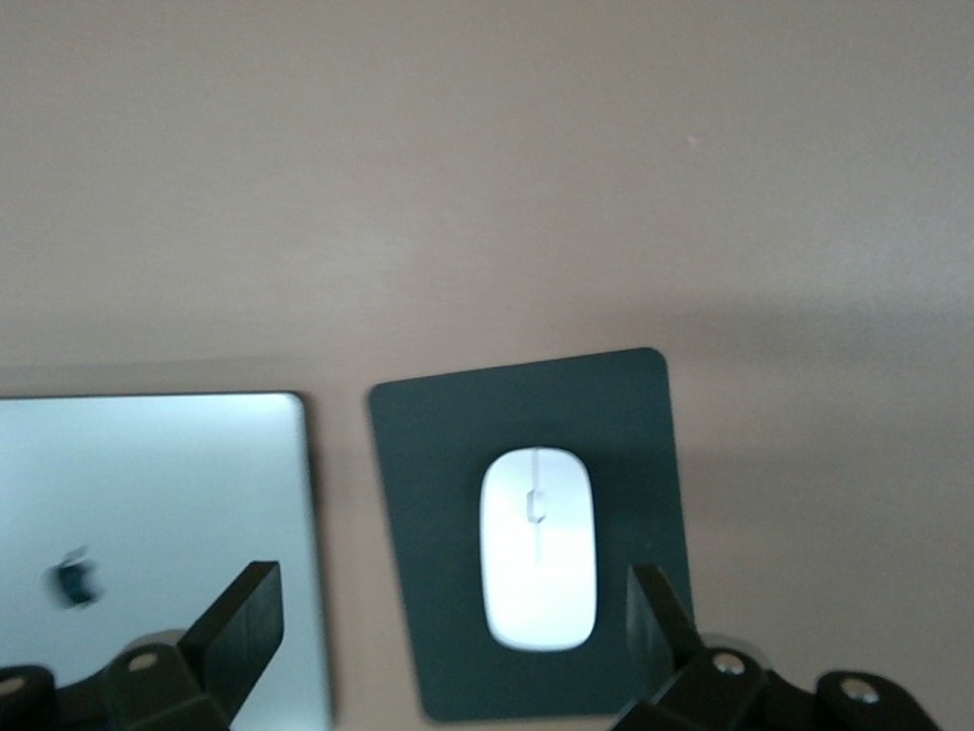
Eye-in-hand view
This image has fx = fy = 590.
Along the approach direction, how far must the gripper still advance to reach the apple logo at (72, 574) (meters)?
0.176 meters
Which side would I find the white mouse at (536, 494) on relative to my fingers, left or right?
right
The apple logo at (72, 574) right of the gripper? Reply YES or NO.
NO
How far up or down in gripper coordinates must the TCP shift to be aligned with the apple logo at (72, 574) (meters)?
down: 0.074 meters
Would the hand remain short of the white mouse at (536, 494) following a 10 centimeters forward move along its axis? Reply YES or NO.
YES
